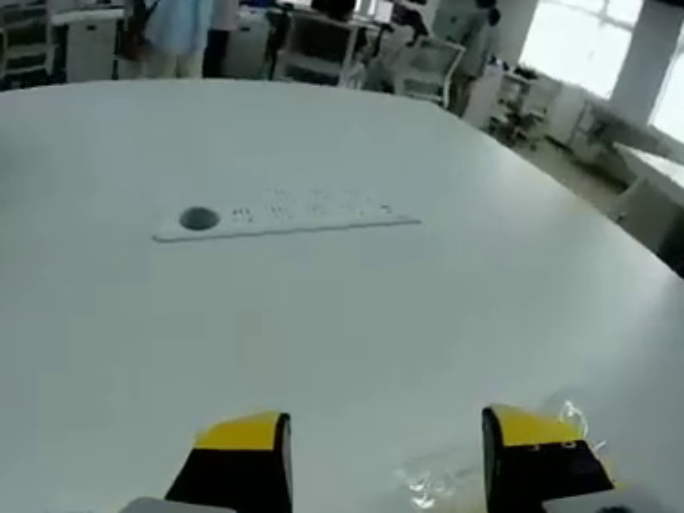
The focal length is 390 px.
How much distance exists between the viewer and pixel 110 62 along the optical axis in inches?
85.51

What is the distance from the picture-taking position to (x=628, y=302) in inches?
15.26

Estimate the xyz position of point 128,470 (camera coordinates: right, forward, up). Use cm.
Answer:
(-12.2, 16.6, -11.9)

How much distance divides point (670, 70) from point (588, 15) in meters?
1.386

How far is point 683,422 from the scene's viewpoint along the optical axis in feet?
0.769

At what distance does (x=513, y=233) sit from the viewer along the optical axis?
472 mm

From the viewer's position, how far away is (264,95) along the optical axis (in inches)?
29.51

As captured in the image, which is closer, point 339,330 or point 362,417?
point 362,417

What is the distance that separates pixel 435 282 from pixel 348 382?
148 mm

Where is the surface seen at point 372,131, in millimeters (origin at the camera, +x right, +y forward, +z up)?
(52, 679, 228)

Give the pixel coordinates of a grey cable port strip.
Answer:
(281, 217)

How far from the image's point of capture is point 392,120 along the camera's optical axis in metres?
0.767

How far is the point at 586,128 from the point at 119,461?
5.138 meters

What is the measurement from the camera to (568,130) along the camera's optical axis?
4060 mm

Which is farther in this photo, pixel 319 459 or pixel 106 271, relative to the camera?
pixel 106 271

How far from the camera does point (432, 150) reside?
67.2 centimetres

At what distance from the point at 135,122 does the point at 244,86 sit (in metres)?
0.340

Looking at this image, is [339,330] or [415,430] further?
[339,330]
